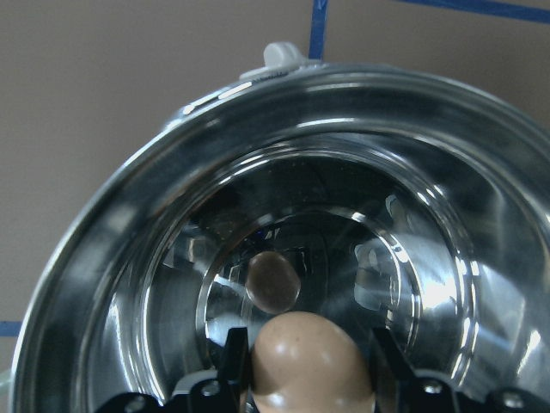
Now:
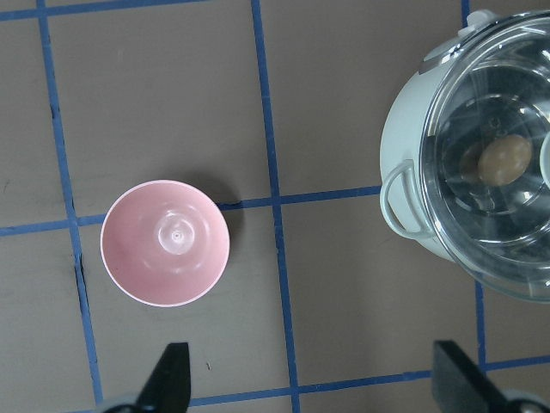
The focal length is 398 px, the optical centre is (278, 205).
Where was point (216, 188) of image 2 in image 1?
out of view
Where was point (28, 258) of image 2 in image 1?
out of view
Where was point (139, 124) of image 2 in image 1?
out of view
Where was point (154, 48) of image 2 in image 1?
out of view
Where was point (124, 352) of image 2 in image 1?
out of view
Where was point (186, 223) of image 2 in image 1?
out of view
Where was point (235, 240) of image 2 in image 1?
out of view
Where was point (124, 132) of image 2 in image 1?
out of view
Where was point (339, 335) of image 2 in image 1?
out of view
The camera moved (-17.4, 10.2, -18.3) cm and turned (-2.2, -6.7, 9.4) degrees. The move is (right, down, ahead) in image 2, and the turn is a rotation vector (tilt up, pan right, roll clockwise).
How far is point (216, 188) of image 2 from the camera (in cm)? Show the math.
Match in image 1: out of view, so can't triangulate
Depth ≈ 46.6 cm
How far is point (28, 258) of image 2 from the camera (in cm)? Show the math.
Match in image 1: out of view, so can't triangulate
Depth ≈ 46.6 cm
